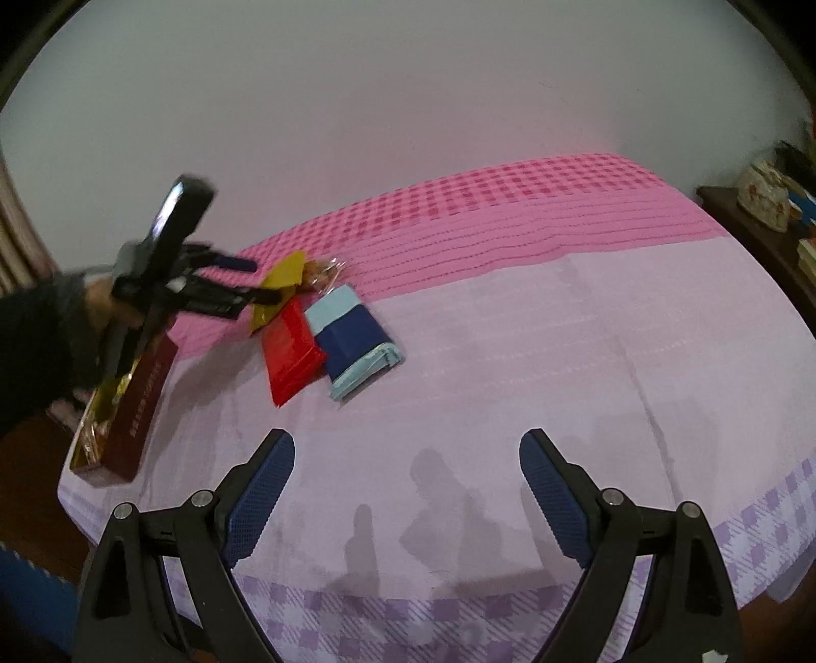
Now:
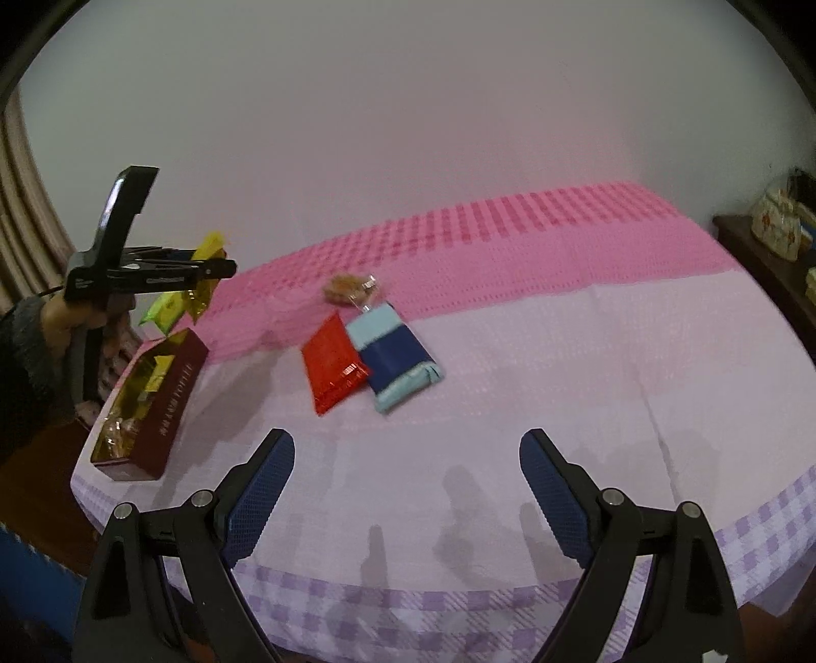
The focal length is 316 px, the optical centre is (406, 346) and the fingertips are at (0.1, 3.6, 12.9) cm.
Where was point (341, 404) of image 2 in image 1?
[298, 393]
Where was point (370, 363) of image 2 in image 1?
[327, 348]
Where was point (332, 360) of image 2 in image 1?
[290, 348]
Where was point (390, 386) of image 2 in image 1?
[346, 371]
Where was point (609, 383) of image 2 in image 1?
[590, 358]
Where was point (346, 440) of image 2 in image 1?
[304, 431]
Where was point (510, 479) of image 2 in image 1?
[481, 468]
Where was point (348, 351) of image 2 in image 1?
[306, 337]
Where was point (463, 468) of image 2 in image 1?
[427, 458]
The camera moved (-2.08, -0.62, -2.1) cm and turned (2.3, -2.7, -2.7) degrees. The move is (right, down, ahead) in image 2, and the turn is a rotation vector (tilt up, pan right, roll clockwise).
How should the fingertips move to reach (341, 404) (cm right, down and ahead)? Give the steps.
Match in image 1: (298, 393)
Lens distortion: too large to triangulate
Depth by eye ≈ 26.8 cm
Right of the camera ≈ -5.7 cm
Down from the camera ≈ 5.0 cm
Offset = (right, down, depth) − fingertips = (-5.7, 5.0, 26.8) − (0.1, 3.6, 12.9) = (-5.8, 1.4, 13.9) cm
If I closed now, would that point be between the fingertips? no
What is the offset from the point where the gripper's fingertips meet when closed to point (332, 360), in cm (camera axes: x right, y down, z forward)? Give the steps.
Match in image 1: (290, 348)
Lens distortion: too large to triangulate
Depth by eye ≈ 28.3 cm
Right of the camera ≈ -6.8 cm
Down from the camera ≈ 1.3 cm
Offset = (right, down, depth) − fingertips = (-6.8, 1.3, 28.3) − (0.1, 3.6, 12.9) = (-6.9, -2.3, 15.4) cm
If I closed now, would that point be between the fingertips? no
